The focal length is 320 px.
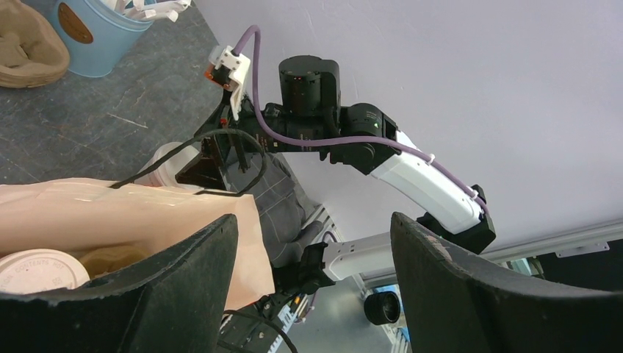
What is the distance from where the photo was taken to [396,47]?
0.734 meters

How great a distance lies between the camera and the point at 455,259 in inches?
3.52

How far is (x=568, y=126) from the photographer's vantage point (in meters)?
0.668

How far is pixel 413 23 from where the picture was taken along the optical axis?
70.3 cm

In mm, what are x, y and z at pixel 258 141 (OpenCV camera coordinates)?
(-74, -46, 409)

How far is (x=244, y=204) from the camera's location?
34.8 centimetres

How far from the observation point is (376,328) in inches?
38.38

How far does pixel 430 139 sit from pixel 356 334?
1.862ft

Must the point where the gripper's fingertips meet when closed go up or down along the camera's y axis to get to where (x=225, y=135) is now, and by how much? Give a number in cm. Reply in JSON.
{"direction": "up", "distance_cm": 6.9}

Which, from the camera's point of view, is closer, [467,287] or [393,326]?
[467,287]

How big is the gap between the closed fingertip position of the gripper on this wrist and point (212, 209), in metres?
0.228

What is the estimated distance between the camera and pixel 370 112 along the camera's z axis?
41.2 centimetres

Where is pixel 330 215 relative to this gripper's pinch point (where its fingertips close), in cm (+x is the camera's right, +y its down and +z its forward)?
(4.6, 9.7, 83.5)

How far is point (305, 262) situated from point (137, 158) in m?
0.372

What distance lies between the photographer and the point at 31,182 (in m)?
0.419

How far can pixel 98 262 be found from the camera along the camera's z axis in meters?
0.418

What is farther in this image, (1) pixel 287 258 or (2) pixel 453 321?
(1) pixel 287 258

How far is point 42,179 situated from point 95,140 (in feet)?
0.324

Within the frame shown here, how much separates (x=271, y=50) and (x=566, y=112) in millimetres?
704

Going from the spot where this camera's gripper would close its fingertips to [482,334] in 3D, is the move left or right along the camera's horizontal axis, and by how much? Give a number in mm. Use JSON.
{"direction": "right", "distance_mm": 37}

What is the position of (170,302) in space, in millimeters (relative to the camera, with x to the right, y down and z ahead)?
(-37, 32, 80)

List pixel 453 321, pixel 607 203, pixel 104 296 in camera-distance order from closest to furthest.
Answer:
pixel 104 296 → pixel 453 321 → pixel 607 203

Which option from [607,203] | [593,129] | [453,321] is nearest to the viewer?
[453,321]

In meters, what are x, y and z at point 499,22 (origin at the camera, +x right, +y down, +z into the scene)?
(0.375, -0.318, 0.644)

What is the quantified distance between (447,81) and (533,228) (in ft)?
1.379

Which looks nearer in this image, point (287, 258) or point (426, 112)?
point (287, 258)

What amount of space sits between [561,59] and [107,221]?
0.821 metres
